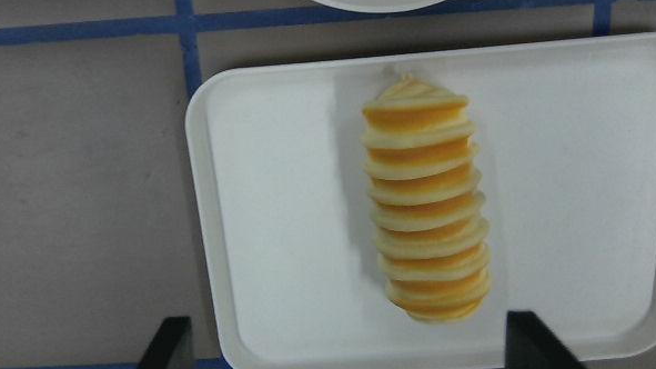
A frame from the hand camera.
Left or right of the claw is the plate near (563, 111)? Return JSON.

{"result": "right"}

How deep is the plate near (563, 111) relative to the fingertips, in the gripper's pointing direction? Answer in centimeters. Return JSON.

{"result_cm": 15.8}

